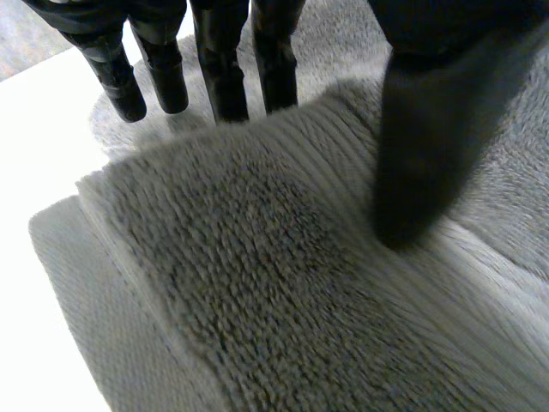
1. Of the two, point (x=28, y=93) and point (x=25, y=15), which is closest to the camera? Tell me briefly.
Point (x=28, y=93) sits closer.
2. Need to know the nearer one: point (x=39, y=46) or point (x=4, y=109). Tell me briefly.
Point (x=4, y=109) is in front.
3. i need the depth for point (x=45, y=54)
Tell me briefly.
The depth is 62.6 cm.
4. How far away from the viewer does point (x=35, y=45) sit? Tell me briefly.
Depth: 61.4 cm.
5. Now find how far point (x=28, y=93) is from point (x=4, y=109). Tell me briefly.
Around 3.9 cm.
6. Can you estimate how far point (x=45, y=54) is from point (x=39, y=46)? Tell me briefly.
About 1.4 cm apart.
